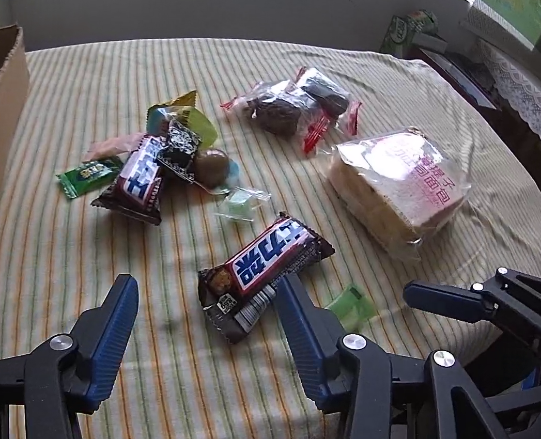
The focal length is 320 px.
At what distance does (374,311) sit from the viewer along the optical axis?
0.604 ft

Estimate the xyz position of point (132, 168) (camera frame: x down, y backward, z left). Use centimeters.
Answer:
(-3.0, -17.5, 8.1)

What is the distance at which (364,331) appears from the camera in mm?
174

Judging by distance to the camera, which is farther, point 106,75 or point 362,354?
point 106,75

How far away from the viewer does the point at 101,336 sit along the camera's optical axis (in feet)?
0.24

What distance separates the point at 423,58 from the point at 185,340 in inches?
39.19

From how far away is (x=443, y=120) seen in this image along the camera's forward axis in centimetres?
38.7

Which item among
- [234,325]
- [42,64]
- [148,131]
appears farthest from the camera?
[42,64]

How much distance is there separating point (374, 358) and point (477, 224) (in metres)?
0.26

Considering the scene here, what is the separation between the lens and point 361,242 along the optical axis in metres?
0.21

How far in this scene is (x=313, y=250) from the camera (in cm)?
17.9

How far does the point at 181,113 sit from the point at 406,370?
0.21m

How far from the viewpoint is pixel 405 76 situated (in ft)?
1.43

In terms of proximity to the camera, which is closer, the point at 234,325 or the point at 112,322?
the point at 112,322

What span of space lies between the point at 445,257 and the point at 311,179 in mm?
127

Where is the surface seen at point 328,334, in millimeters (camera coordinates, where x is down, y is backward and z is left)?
(33, -87, -18)

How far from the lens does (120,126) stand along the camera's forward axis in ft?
0.73

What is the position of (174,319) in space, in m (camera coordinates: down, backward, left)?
(0.051, -0.149, 0.047)

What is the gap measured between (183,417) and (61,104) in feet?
0.85

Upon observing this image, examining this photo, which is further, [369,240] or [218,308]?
[369,240]

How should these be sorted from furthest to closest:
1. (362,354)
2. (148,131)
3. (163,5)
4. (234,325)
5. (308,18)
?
(308,18)
(163,5)
(148,131)
(234,325)
(362,354)

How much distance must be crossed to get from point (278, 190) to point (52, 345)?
0.581 feet

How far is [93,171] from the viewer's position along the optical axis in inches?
7.23
